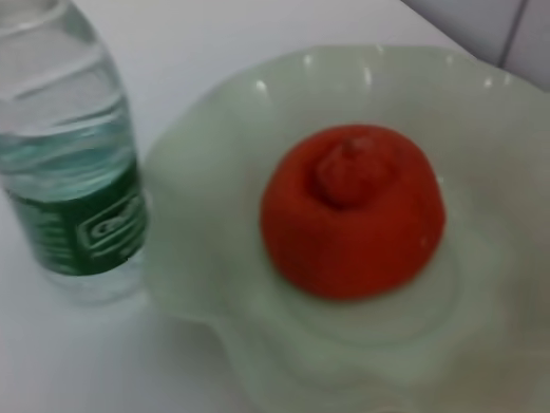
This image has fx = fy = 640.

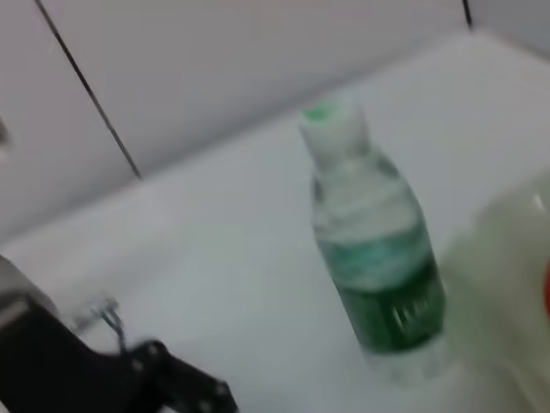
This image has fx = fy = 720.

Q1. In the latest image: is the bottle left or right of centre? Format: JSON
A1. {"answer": "right"}

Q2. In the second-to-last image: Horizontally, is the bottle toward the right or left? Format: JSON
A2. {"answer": "left"}

